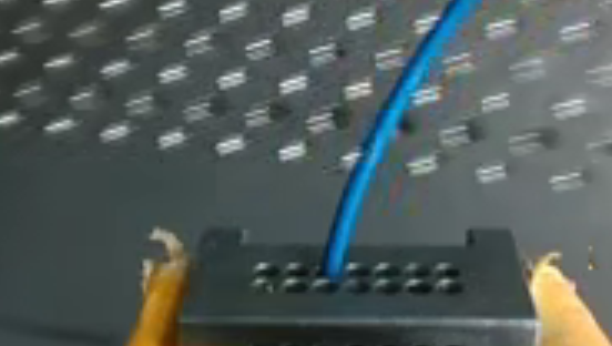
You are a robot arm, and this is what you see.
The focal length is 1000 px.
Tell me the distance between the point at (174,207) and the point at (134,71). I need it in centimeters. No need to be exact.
4 cm
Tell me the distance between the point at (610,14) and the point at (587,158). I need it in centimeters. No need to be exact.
4 cm
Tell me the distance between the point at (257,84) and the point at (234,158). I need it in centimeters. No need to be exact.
2 cm
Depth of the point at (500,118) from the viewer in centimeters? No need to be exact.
27 cm
